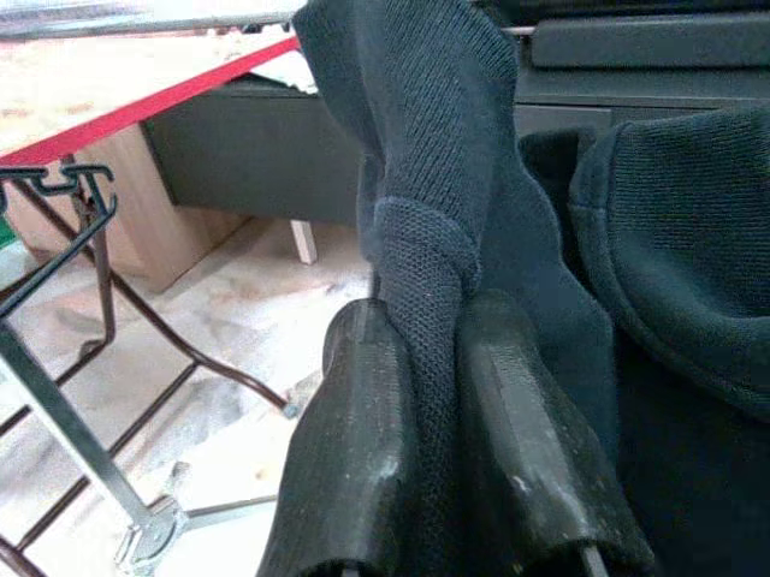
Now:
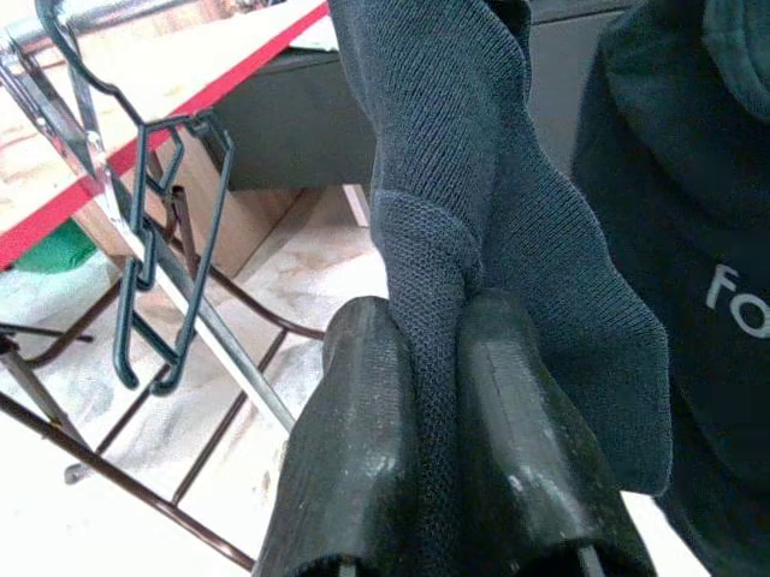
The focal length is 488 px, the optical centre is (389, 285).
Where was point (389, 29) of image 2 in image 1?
moved
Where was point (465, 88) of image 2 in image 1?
moved
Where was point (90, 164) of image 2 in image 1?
out of view
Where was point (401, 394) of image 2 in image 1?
on the gripper
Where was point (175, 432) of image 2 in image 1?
[52, 457]
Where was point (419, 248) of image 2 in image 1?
moved
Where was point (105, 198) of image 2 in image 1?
out of view
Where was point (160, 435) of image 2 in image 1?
[34, 459]
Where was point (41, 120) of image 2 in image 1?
out of view
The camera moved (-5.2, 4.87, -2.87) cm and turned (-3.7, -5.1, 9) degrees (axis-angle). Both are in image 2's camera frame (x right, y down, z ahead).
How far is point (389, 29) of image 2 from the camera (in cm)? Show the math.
Match in image 1: it moved, so can't triangulate
Depth by eye: about 8.8 cm
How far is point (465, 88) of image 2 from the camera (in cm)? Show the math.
Match in image 1: it moved, so can't triangulate
Depth by eye: about 8.7 cm
